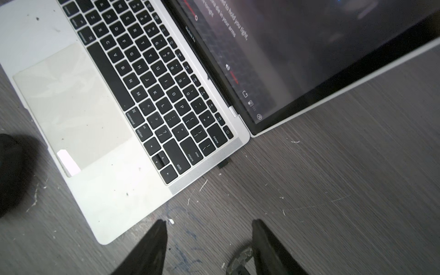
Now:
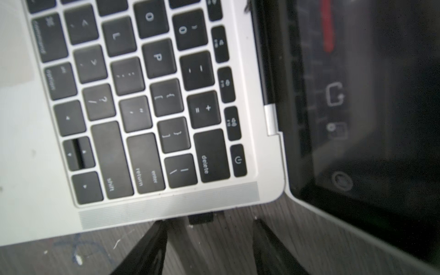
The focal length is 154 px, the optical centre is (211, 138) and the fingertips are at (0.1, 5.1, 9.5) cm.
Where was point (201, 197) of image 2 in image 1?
[219, 154]
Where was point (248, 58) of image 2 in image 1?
[215, 93]
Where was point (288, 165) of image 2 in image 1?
[247, 125]
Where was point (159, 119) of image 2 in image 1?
[190, 130]
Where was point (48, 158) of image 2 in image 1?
[147, 168]
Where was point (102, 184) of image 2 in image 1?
[175, 169]
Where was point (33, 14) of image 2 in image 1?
[125, 111]
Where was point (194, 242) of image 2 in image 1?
[224, 181]
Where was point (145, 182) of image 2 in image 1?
[194, 158]
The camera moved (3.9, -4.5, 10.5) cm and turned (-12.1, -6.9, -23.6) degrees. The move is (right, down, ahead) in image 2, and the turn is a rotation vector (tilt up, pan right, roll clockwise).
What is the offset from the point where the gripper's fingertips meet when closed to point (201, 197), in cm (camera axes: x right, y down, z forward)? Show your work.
Same point in image 1: (219, 154)
Lens distortion: small
Without the rotation = (219, 154) rotated by (12.1, 6.9, 23.6) degrees = (237, 128)
Parallax in y = 128 − 197 = -69 px
Pixels from centre = 128 − 138 = -10 px
Depth = (focal length × move down − pixels from centre × move ahead) ÷ parallax = (154 × (-4.5) − (-10) × 10.5) ÷ (-69) = (-693 − (-105)) ÷ (-69) = -588 ÷ (-69) = 8.5 cm
Right of the camera ≈ -0.6 cm
Down from the camera ≈ 3.0 cm
From the fingertips = (right, down, depth) − fingertips = (-0.6, 3.0, 8.5) − (0.1, 5.1, 9.5) = (-0.7, -2.1, -1.0) cm
Between the fingers? no
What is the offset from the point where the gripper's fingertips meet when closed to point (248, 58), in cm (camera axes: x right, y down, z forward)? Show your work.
Same point in image 1: (215, 93)
Lens distortion: small, but non-square pixels can throw off triangulation
Depth ≈ 7.9 cm
Right of the camera ≈ 1.9 cm
Down from the camera ≈ -3.9 cm
From the fingertips = (right, down, depth) − fingertips = (1.9, -3.9, 7.9) − (0.1, 5.1, 9.5) = (1.8, -9.0, -1.6) cm
Between the fingers? no
